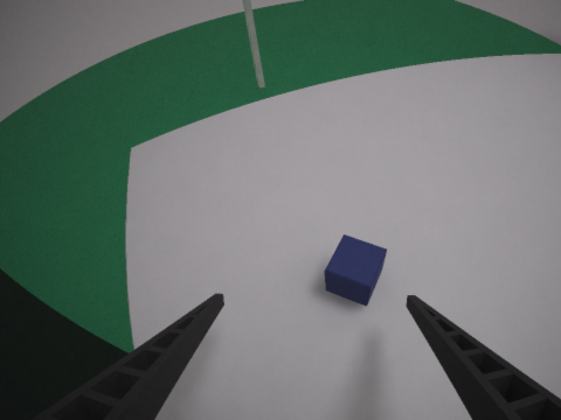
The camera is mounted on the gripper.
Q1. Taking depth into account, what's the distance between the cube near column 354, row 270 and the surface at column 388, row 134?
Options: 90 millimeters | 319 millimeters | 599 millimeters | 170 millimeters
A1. 170 millimeters

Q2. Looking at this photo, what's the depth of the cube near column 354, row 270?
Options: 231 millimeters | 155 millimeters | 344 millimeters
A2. 155 millimeters

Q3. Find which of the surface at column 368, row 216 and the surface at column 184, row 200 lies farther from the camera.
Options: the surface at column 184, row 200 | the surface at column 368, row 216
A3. the surface at column 184, row 200

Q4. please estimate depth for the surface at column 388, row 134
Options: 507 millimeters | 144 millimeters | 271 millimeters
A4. 271 millimeters

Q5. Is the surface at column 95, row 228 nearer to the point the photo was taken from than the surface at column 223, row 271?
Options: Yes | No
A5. No

